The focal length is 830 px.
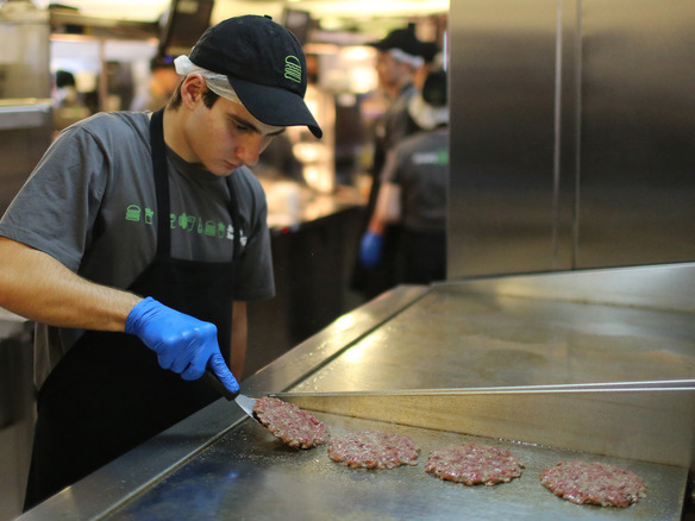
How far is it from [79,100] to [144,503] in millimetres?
4474

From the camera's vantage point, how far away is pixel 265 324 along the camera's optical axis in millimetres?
2443

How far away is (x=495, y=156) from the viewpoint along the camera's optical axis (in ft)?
8.53

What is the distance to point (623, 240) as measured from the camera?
2.45 metres

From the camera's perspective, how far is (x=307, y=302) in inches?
141

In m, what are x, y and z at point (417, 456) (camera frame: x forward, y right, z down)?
(1.37, 0.11, 0.32)

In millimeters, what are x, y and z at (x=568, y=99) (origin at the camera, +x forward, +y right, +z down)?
(2496, 664, -485)

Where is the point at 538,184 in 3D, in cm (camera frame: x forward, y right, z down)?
(257, 59, -23)

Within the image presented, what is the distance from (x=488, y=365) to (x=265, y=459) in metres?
0.62

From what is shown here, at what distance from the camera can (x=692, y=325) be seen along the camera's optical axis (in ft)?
6.92

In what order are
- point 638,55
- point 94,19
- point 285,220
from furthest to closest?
1. point 285,220
2. point 94,19
3. point 638,55

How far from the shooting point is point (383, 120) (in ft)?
14.8

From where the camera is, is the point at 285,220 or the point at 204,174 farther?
the point at 285,220

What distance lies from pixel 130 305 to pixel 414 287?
1362 mm

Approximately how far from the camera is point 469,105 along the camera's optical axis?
2.60m

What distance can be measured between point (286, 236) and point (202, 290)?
109 inches

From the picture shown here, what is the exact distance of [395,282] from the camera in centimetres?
439

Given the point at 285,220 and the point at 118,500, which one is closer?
the point at 118,500

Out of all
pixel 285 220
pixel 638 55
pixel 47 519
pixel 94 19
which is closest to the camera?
pixel 47 519

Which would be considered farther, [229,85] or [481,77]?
[481,77]

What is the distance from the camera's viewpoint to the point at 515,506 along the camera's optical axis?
1.21 meters

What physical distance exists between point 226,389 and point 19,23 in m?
1.98

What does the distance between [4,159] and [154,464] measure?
1743mm
